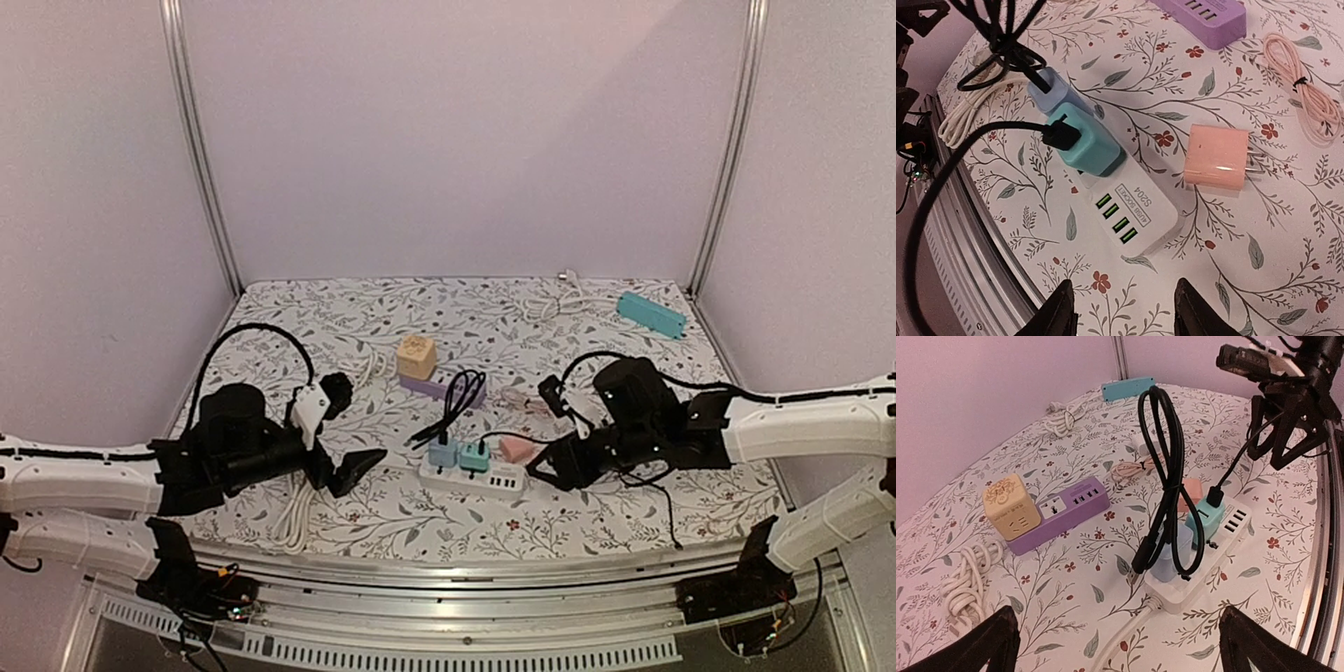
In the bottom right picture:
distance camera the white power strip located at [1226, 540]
24.5 cm.
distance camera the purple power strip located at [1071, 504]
32.3 cm.
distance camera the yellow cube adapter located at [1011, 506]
25.7 cm.
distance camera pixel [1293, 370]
17.6 cm.
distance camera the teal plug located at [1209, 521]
22.0 cm.
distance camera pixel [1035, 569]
29.0 cm.
